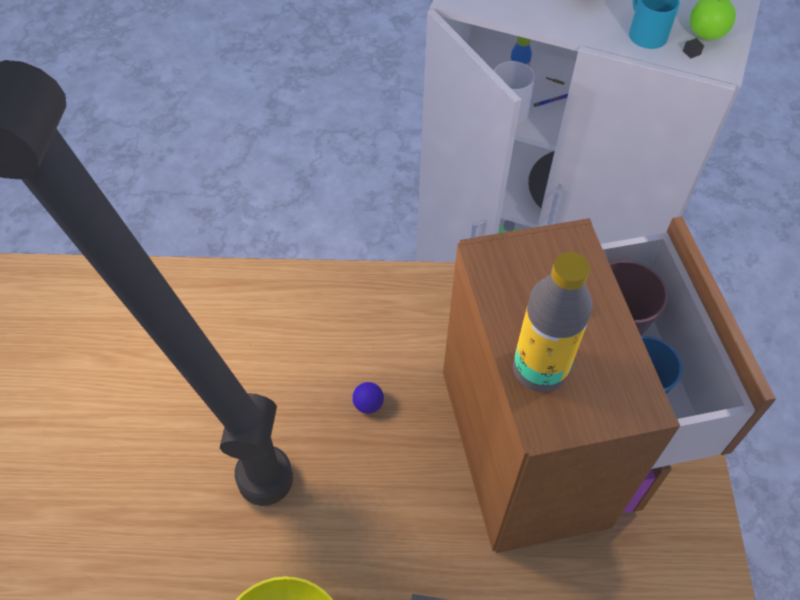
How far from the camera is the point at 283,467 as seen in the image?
107.1 centimetres

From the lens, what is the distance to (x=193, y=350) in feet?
2.623

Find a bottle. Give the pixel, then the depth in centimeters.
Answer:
[554, 324], 73.6 centimeters

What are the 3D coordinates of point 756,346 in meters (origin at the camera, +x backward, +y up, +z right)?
(-2.196, -0.120, 0.922)

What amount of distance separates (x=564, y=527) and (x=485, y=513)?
0.097 m

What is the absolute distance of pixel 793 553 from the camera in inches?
74.77

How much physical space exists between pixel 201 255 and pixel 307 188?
0.370 metres

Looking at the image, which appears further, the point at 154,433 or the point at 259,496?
the point at 154,433

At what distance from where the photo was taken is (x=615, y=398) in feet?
2.736

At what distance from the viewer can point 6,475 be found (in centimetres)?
109.7

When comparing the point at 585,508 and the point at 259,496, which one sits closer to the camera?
the point at 585,508

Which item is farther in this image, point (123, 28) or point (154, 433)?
point (123, 28)

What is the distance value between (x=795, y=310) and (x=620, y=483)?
1570mm

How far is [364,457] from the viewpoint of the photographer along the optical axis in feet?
3.664

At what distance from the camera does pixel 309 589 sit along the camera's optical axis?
3.248ft

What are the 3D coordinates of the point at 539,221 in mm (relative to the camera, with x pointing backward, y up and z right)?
(-2010, 186, 330)

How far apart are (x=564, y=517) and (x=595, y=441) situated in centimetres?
21.4

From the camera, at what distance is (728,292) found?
2289 mm
